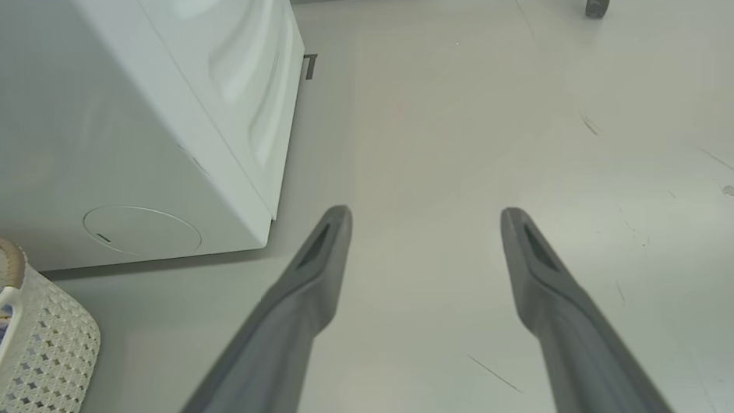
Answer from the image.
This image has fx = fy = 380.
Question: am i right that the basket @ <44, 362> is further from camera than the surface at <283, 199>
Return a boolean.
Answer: false

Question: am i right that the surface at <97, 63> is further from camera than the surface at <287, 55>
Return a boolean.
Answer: false

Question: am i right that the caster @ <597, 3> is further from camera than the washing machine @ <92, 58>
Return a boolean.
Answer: true

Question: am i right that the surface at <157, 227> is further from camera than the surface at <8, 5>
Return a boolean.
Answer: true

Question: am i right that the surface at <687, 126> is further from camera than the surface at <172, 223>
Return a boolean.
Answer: true

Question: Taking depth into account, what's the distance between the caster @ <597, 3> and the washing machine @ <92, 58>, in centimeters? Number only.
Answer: 71.6

